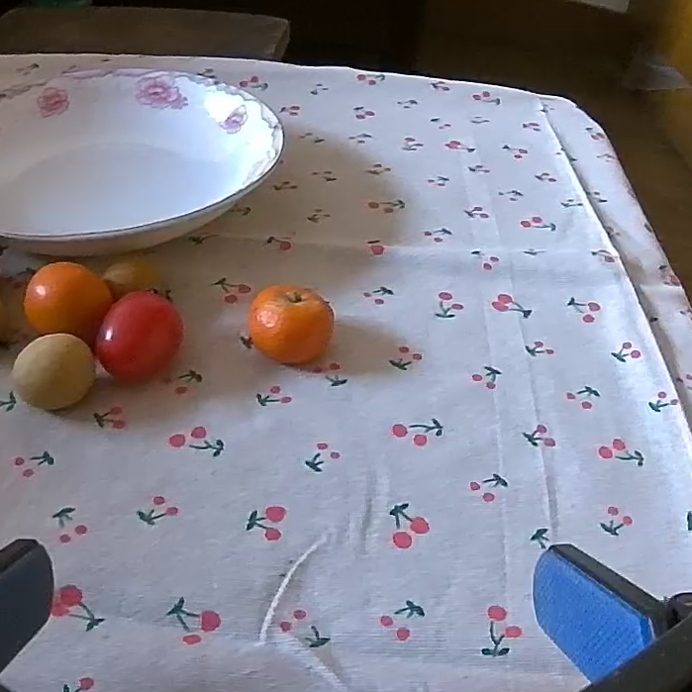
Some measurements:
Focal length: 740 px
Horizontally in the photo, is the path from the white flowered plate at pixel (85, 161) to the orange at pixel (288, 322) to the right or to the left?
=> right
Given that the red tomato at pixel (140, 336) won't move, must the orange at pixel (288, 322) go left or right to reach it?
=> left
To reach where the cherry-print cloth at pixel (294, 558) sits, must the white flowered plate at pixel (85, 161) move closer to the camera or farther from the camera?
=> closer
Getting the cherry-print cloth at pixel (294, 558) to the white flowered plate at pixel (85, 161) means moving it which way on screen, right or left?
=> left
